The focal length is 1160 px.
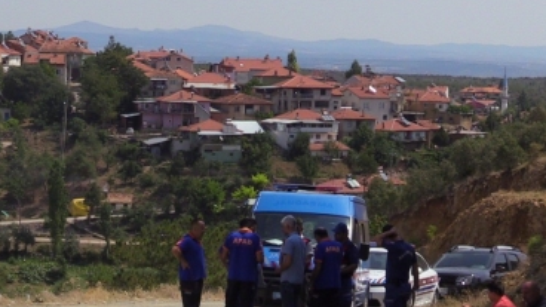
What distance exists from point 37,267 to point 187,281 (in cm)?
4581

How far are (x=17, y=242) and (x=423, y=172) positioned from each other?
99.7ft

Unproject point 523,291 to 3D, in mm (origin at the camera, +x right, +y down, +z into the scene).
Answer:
(2447, 1356, 11546)

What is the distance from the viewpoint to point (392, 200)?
185 feet

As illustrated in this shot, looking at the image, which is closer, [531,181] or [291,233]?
[291,233]

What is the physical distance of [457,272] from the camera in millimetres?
24785

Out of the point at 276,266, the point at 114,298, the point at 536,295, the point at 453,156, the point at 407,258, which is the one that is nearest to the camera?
the point at 536,295

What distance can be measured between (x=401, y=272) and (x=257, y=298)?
5045 mm

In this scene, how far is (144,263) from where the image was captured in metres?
34.0

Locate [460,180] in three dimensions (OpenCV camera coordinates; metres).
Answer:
(7.96, 1.15, 50.02)

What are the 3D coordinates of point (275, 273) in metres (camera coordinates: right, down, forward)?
(0.04, 2.03, 19.65)

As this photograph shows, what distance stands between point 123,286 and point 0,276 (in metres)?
23.5

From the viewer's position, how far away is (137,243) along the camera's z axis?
36.3 metres

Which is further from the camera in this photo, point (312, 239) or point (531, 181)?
point (531, 181)

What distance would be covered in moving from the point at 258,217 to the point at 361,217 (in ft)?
7.20

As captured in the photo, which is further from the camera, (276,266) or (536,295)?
(276,266)

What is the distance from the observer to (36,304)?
72.4 ft

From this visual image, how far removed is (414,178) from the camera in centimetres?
5367

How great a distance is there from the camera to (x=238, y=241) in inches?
640

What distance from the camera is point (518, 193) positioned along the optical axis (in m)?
41.0

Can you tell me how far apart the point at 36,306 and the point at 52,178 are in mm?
56377

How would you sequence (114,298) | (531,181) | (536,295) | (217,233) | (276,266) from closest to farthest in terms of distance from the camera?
1. (536,295)
2. (276,266)
3. (114,298)
4. (217,233)
5. (531,181)

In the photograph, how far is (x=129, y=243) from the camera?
37.9 meters
